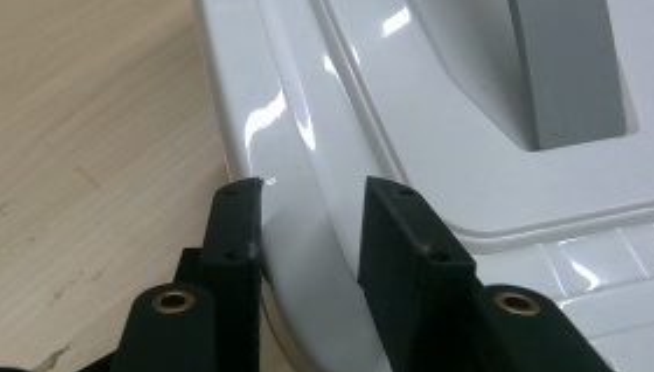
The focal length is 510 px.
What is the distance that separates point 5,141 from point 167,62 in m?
0.104

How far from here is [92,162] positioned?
259 mm

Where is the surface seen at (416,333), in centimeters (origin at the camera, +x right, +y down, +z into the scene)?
(1.4, 2.3, 8.0)

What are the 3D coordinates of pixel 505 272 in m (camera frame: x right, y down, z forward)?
(0.055, 0.027, 0.164)

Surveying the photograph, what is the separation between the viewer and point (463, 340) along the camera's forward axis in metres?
0.079

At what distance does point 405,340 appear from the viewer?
8.3cm

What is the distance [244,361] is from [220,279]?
1.4 cm

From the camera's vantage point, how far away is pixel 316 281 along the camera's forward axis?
4.60 inches

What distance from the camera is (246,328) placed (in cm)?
7.7

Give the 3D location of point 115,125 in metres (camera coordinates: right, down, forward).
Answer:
(-0.119, -0.034, 0.274)

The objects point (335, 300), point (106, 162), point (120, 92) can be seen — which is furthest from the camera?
point (120, 92)

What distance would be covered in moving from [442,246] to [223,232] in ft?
0.115

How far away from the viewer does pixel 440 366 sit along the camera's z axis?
0.082 meters

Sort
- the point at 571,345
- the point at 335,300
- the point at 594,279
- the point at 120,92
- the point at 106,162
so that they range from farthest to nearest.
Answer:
1. the point at 120,92
2. the point at 106,162
3. the point at 594,279
4. the point at 335,300
5. the point at 571,345

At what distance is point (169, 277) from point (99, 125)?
0.335ft

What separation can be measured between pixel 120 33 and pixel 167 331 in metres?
0.297

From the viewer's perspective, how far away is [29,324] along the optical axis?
8.33 inches

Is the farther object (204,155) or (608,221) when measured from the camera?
(204,155)

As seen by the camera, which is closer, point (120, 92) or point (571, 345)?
point (571, 345)

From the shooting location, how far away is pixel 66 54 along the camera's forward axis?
29.6cm

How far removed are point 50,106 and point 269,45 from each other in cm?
17.4

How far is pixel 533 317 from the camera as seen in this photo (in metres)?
0.072

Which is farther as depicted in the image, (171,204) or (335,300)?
(171,204)
